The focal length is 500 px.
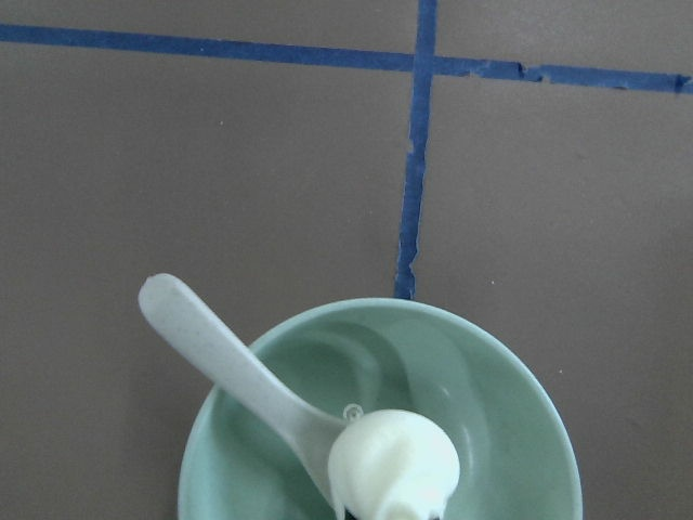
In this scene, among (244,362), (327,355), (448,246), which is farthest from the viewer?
(448,246)

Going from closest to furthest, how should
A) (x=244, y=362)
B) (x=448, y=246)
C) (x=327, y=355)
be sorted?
(x=244, y=362)
(x=327, y=355)
(x=448, y=246)

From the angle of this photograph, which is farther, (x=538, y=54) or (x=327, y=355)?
(x=538, y=54)

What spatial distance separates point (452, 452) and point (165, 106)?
0.689 feet

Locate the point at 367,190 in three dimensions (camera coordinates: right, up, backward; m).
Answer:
(0.010, 0.033, -0.244)

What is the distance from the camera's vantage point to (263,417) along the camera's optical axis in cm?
18.6

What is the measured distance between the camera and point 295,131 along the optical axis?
0.250 m

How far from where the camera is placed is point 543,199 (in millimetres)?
241

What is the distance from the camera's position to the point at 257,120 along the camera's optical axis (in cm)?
25.2

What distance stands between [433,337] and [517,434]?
5.1cm

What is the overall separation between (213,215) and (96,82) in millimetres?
95

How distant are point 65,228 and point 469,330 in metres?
0.198

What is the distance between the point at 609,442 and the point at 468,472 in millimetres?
67

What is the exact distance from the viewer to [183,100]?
0.835 feet

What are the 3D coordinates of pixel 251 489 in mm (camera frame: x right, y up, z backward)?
(-40, -95, -206)

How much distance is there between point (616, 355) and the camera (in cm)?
22.9

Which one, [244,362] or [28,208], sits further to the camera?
[28,208]

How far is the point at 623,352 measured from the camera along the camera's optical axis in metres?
0.229

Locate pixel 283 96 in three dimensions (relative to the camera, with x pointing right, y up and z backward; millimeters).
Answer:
(-33, 82, -253)

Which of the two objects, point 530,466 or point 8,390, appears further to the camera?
point 8,390

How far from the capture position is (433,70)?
252 mm

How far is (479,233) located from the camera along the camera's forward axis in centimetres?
24.0
